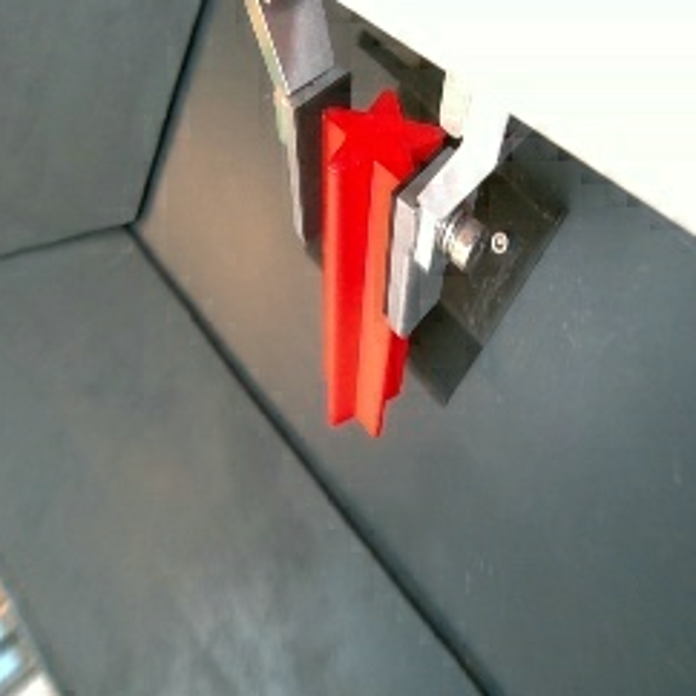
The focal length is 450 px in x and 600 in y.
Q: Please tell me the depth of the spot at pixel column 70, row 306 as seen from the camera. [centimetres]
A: Roughly 39.2 cm
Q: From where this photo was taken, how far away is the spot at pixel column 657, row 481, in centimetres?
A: Roughly 26.0 cm
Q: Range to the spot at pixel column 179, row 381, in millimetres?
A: Roughly 376 mm
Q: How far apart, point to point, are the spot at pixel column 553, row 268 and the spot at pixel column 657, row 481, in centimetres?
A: Roughly 10.9 cm
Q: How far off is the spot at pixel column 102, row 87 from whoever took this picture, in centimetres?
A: Roughly 35.6 cm
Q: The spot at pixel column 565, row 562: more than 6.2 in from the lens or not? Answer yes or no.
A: Yes
